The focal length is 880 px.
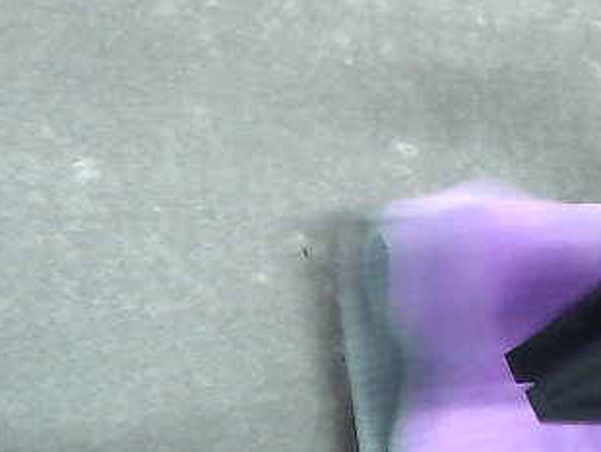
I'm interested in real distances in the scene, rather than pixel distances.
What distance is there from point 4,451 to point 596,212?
22.0cm

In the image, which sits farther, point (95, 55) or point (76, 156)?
point (95, 55)

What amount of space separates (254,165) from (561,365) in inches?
6.60

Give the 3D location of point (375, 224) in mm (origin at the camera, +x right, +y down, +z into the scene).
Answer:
(29, -1, 343)

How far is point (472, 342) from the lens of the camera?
305 mm

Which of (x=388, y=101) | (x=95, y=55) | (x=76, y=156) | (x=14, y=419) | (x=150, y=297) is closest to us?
(x=14, y=419)

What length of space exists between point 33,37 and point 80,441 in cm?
15.5

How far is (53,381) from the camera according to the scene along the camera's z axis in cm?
28.1

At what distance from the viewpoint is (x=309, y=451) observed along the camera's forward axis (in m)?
0.290

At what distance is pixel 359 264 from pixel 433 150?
7.0 centimetres

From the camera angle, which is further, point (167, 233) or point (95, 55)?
point (95, 55)

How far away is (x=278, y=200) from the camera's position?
0.338 meters

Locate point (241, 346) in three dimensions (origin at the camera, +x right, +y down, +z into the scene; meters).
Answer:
(-0.020, 0.041, 0.303)

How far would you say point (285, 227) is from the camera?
33.2 cm

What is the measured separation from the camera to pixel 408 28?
0.403 m

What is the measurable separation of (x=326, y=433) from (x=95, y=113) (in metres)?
0.144

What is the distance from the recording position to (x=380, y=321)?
0.318 meters

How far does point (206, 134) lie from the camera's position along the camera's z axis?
0.344m

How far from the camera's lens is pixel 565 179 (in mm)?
383

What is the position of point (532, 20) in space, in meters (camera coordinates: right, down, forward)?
(0.113, -0.100, 0.430)

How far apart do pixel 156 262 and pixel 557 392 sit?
157mm

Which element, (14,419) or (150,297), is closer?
(14,419)

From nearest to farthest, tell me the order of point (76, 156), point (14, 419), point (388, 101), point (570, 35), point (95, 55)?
point (14, 419), point (76, 156), point (95, 55), point (388, 101), point (570, 35)
